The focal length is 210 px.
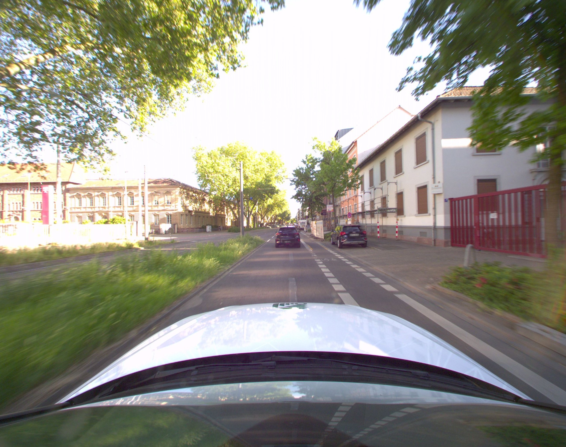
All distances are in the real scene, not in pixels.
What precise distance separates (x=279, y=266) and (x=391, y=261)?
14.6ft

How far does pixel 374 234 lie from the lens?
70.7 feet

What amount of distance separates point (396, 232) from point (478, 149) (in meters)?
12.5

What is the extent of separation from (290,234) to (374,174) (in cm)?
1293

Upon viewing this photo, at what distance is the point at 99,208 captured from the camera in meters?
45.7

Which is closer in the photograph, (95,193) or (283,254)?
(283,254)

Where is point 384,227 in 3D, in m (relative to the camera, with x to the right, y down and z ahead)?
(8.90, 0.51, 19.28)

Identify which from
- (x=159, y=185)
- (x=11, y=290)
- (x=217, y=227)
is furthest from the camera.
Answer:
(x=217, y=227)

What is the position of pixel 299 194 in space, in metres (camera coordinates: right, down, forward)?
(2.22, -5.05, 39.27)

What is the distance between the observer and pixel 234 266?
25.6ft

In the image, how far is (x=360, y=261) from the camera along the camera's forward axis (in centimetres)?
890

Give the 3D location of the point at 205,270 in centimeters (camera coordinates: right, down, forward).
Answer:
(-238, 138, 619)

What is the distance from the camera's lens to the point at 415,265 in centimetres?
760

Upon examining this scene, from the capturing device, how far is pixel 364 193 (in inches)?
955

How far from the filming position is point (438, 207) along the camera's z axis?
1219cm

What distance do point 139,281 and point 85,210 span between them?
192 feet

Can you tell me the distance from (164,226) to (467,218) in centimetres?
4420

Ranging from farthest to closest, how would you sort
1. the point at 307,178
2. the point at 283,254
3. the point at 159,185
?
1. the point at 159,185
2. the point at 307,178
3. the point at 283,254

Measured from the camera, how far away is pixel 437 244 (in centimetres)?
1218

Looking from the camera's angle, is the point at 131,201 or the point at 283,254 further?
the point at 131,201

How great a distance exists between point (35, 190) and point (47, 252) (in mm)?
56155

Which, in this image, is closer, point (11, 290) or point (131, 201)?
point (11, 290)

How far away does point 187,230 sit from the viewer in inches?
1918
